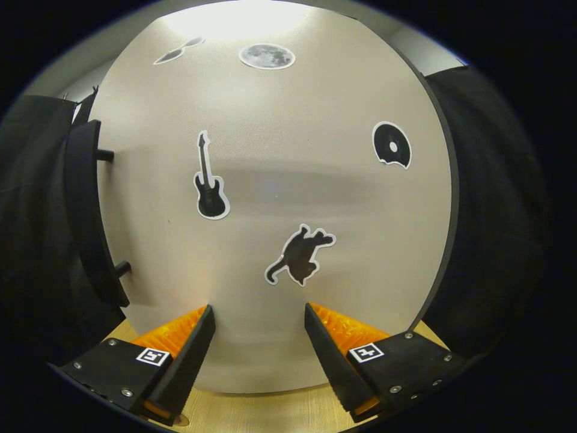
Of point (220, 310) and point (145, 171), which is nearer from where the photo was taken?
point (145, 171)

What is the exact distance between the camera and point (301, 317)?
0.153 m

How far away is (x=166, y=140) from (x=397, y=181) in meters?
0.187

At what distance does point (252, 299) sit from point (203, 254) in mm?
58

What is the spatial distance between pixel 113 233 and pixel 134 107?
11.7 centimetres

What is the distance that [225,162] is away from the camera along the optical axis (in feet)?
0.380

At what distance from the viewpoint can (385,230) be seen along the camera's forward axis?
0.505 ft

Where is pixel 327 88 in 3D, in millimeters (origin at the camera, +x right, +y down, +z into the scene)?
(37, -116, 121)

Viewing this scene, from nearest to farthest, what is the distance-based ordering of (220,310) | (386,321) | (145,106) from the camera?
(145,106)
(220,310)
(386,321)

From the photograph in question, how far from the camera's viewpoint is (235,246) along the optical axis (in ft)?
0.419

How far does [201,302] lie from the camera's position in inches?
5.14

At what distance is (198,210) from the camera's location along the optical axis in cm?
11.8

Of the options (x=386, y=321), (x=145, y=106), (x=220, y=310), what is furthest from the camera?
(x=386, y=321)

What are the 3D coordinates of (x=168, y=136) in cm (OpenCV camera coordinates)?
(-8.0, -6.5, 10.3)

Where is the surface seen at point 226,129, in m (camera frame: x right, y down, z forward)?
(-0.039, -0.066, 0.112)

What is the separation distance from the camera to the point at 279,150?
122mm

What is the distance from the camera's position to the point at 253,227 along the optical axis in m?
0.128

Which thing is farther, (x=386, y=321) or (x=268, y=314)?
(x=386, y=321)

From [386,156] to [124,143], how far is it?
0.209 meters

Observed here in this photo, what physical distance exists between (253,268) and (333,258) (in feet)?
0.206

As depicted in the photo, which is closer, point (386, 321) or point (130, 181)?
point (130, 181)

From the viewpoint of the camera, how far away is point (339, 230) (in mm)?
143

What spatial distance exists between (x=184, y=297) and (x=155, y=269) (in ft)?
0.117
